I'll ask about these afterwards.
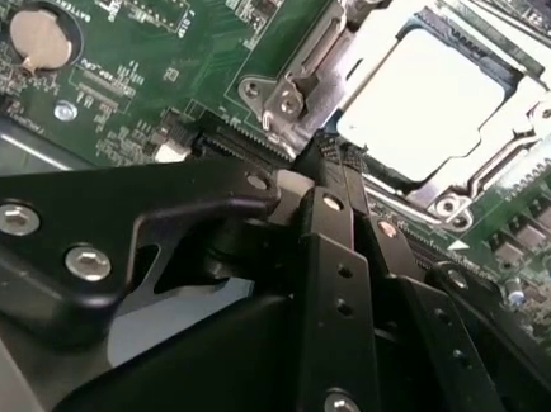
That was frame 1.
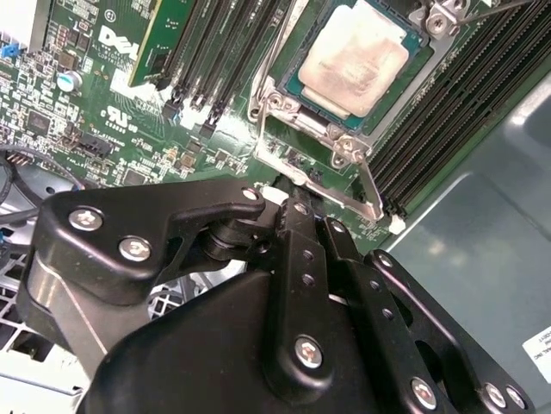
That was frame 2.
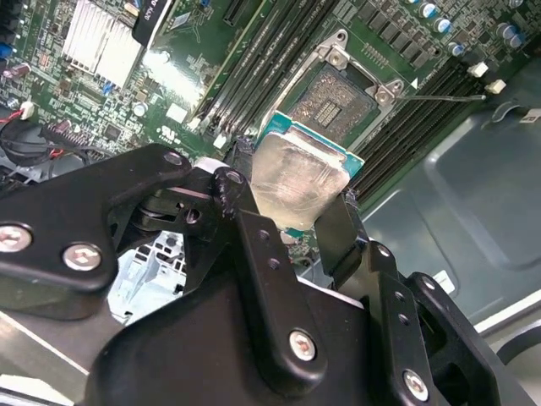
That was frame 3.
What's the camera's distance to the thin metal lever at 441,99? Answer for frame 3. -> The picture puts the thin metal lever at 441,99 at a depth of 24.9 cm.
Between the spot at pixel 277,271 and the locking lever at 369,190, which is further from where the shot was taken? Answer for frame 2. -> When the locking lever at 369,190 and the spot at pixel 277,271 are compared by camera distance, the farther is the locking lever at 369,190.
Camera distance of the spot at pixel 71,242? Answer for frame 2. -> In camera coordinates, the spot at pixel 71,242 has a depth of 6.4 cm.
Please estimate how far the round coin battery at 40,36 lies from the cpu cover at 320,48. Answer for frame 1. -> Between the round coin battery at 40,36 and the cpu cover at 320,48, the distance is 9.0 cm.
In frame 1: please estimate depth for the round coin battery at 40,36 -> The estimated depth of the round coin battery at 40,36 from the camera is 16.2 cm.
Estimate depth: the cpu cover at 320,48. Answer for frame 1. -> From the lens, the cpu cover at 320,48 is about 15.3 cm away.
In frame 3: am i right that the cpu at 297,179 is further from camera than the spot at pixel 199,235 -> Yes
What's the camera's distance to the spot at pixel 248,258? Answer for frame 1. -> Seen from the camera, the spot at pixel 248,258 lies at a depth of 11.0 cm.
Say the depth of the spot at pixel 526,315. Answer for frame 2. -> The spot at pixel 526,315 appears at a camera distance of 13.5 cm.
